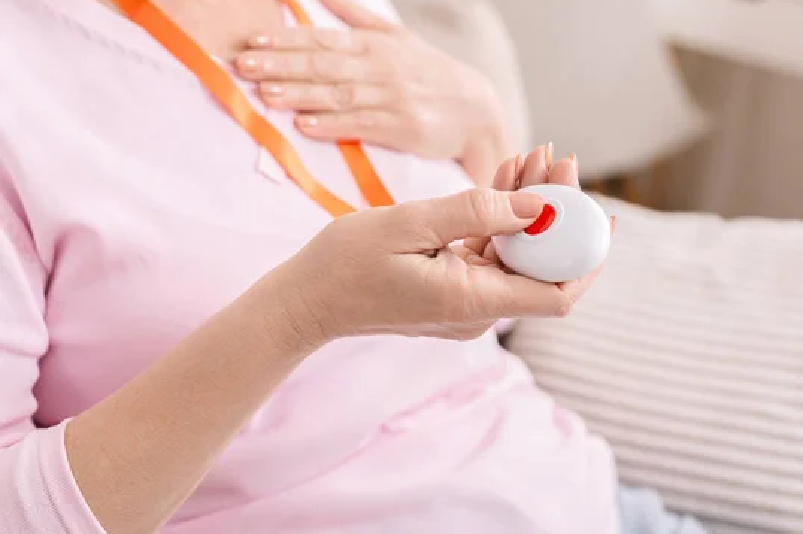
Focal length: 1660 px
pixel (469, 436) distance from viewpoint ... 1.053 m
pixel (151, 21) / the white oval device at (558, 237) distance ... 0.315 m
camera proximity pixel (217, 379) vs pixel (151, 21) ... Pixel (217, 379)
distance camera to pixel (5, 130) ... 0.927 m
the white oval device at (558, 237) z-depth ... 0.848 m
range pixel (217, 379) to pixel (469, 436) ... 0.236 m
